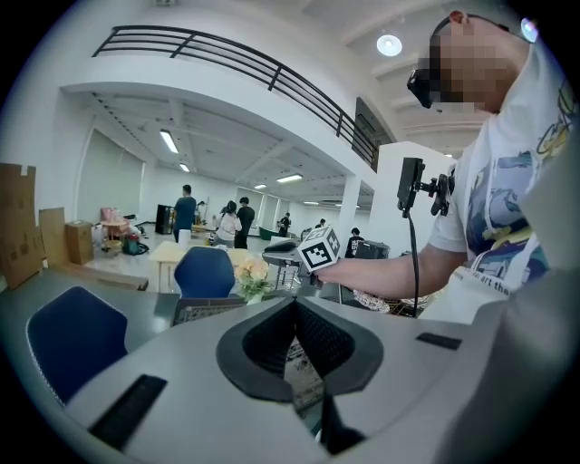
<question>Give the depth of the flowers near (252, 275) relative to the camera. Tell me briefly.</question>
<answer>The camera is 0.46 m from the flowers near (252, 275).</answer>
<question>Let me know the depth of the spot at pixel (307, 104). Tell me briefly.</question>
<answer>Looks like 1.86 m.</answer>
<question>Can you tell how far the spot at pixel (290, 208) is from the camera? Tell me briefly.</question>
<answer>Maybe 5.93 m.</answer>
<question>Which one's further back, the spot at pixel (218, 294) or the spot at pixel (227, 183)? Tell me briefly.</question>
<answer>The more distant is the spot at pixel (227, 183).</answer>
